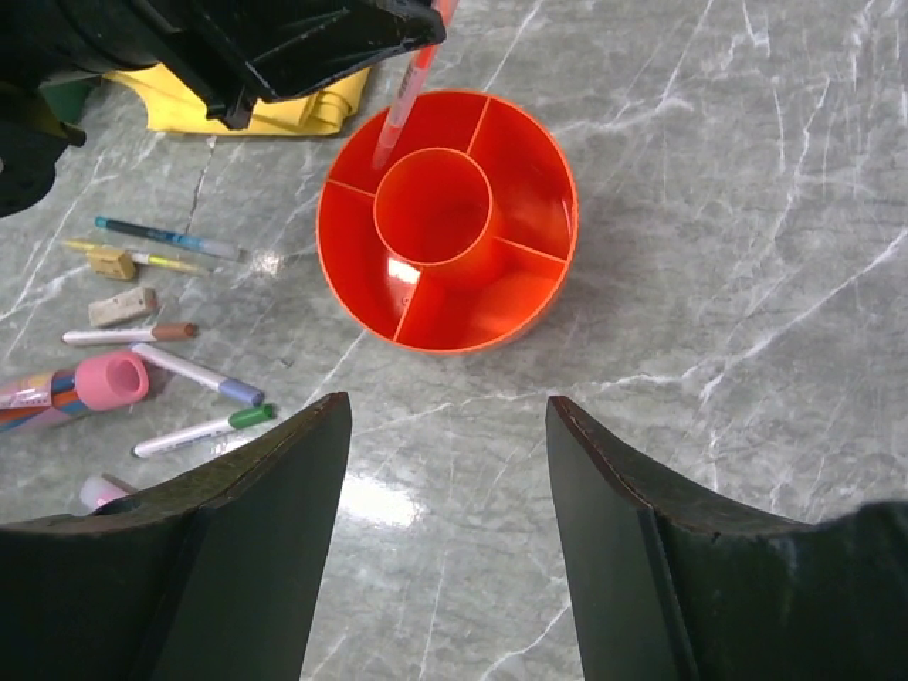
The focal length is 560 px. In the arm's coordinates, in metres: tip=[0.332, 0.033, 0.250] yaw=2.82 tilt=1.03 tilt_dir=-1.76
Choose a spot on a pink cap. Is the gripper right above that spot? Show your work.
Pink cap: pixel (111, 382)
Where the gripper would land: (539, 411)
Error right in the picture ≈ -0.313 m
Error up in the picture ≈ 0.021 m
Picture right, in the arm's axes = (cos(yaw), sin(yaw)) = (cos(2.82), sin(2.82)) = (-0.949, 0.316)
Picture up, in the arm's axes = (-sin(yaw), cos(yaw)) = (-0.316, -0.949)
Move = error right · picture right + error up · picture up = -0.313 · (-0.949, 0.316) + 0.021 · (-0.316, -0.949) = (0.290, -0.119) m
Target = tip + move = (0.332, 0.033) + (0.290, -0.119) = (0.622, -0.086) m
Length of the move = √(0.290² + (-0.119)²) = 0.313 m
Lined up (within 0.02 m)? 0.313 ≥ 0.02, so no
